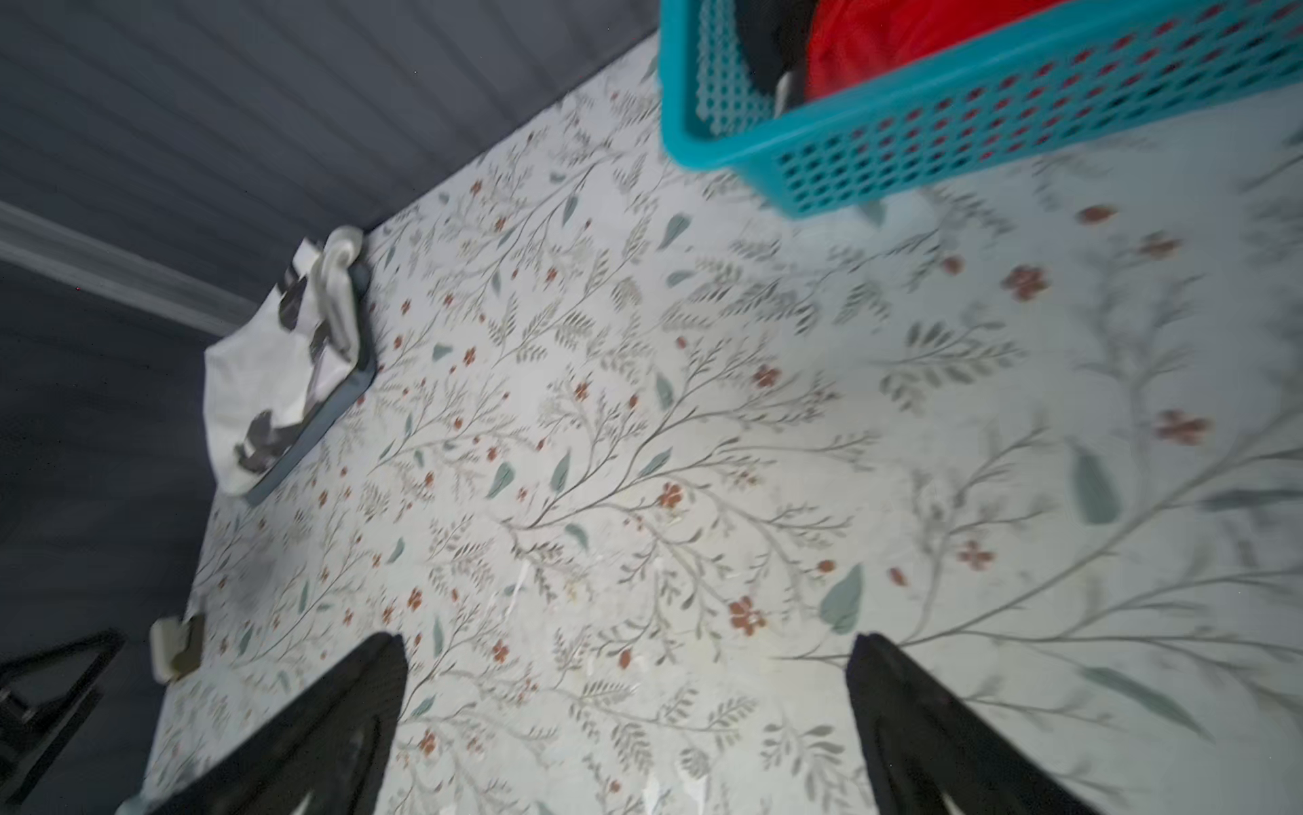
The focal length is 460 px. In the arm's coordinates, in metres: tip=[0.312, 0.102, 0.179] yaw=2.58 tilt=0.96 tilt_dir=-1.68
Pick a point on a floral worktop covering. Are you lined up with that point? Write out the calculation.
Floral worktop covering: at (712, 437)
Going straight down, the gripper lands at: (802, 611)
Gap right in the picture ≈ -0.041 m
Gap up in the picture ≈ 0.092 m
Picture right, in the arm's axes = (cos(yaw), sin(yaw)) = (cos(2.58), sin(2.58)) = (-0.846, 0.533)
Picture up, in the arm's axes = (-sin(yaw), cos(yaw)) = (-0.533, -0.846)
Move = gap right · picture right + gap up · picture up = -0.041 · (-0.846, 0.533) + 0.092 · (-0.533, -0.846) = (-0.014, -0.100) m
New position = tip + move = (0.312, 0.102) + (-0.014, -0.100) = (0.298, 0.002) m
Distance to move = √((-0.014)² + (-0.100)²) = 0.101 m
Lined up (within 0.02 m)? 0.101 ≥ 0.02, so no
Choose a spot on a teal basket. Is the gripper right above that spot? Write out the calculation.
Teal basket: at (1101, 66)
Going straight down, the gripper lands at: (802, 611)
Gap right in the picture ≈ 0.148 m
Gap up in the picture ≈ 0.185 m
Picture right, in the arm's axes = (cos(yaw), sin(yaw)) = (cos(2.58), sin(2.58)) = (-0.846, 0.533)
Picture up, in the arm's axes = (-sin(yaw), cos(yaw)) = (-0.533, -0.846)
Move = gap right · picture right + gap up · picture up = 0.148 · (-0.846, 0.533) + 0.185 · (-0.533, -0.846) = (-0.224, -0.078) m
New position = tip + move = (0.312, 0.102) + (-0.224, -0.078) = (0.088, 0.024) m
Distance to move = √((-0.224)² + (-0.078)²) = 0.237 m
Lined up (within 0.02 m)? 0.237 ≥ 0.02, so no
